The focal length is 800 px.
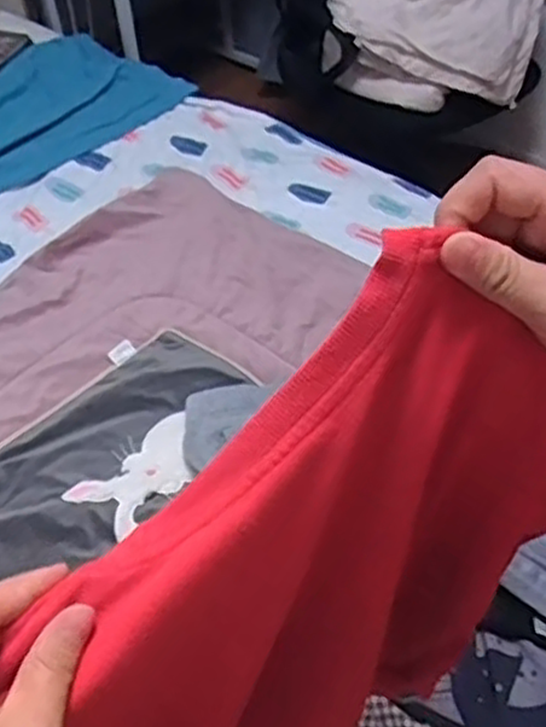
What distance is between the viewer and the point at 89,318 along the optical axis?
1.206 m

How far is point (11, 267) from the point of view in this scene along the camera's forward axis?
1.297 metres

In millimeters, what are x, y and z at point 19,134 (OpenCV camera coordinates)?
(-457, -414, 1471)

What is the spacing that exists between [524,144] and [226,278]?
113.8 centimetres

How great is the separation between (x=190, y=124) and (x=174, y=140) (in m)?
0.054

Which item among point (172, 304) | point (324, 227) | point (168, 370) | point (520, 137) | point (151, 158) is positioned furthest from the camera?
point (520, 137)

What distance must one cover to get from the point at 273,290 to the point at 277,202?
23.3cm

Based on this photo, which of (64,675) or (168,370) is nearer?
(64,675)

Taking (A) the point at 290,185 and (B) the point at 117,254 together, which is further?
(A) the point at 290,185

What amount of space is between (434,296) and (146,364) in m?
0.853

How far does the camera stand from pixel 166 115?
5.115 feet

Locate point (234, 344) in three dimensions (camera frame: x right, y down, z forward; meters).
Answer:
(-0.055, -0.028, 1.170)

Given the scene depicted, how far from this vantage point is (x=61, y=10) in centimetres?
198.1

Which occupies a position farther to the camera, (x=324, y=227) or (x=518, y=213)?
(x=324, y=227)

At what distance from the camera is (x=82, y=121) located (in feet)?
4.905

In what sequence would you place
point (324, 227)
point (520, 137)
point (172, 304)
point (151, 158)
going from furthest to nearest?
point (520, 137)
point (151, 158)
point (324, 227)
point (172, 304)

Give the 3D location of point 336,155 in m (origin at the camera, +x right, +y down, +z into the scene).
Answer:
(0.119, -0.387, 1.483)

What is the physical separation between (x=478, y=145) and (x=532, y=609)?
1.473m

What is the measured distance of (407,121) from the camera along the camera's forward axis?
1893 millimetres

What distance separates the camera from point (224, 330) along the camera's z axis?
46.81 inches

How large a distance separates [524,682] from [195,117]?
1.195 meters

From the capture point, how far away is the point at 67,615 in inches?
12.24

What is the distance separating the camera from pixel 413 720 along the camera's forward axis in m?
0.769
